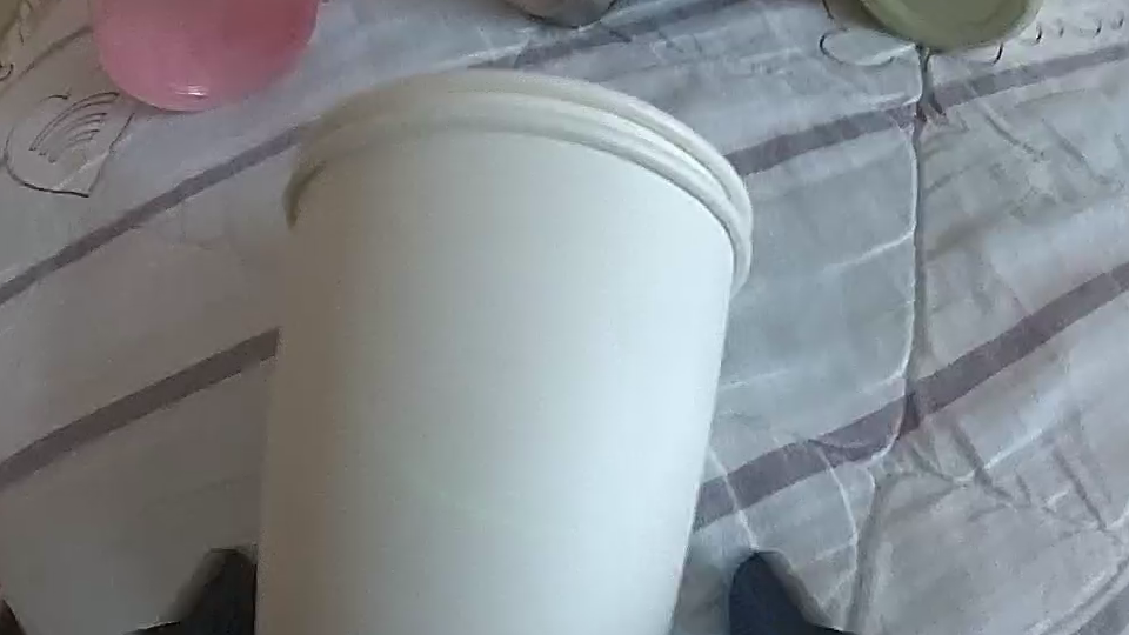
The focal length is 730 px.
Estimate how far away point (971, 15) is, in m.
0.146
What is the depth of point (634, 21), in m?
0.181
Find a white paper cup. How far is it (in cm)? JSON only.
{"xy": [494, 462], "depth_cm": 7.9}
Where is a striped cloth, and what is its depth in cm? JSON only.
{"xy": [1035, 333], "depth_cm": 12.1}
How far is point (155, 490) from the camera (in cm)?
14.2
